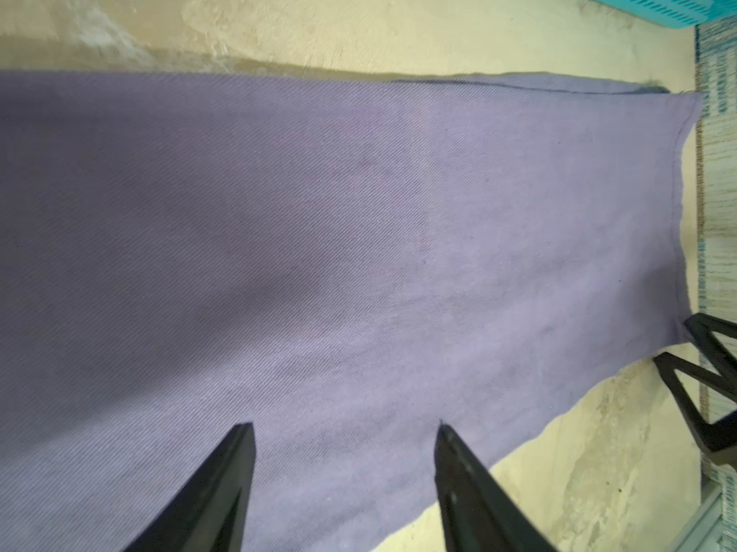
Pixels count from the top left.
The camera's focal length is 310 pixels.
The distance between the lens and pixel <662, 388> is 36 centimeters.
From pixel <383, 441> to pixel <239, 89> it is 17 centimeters.
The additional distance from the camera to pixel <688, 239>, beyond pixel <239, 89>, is 24 centimeters.
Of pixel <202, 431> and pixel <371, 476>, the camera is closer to pixel <202, 431>.
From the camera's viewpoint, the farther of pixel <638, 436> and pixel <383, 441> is pixel <638, 436>.
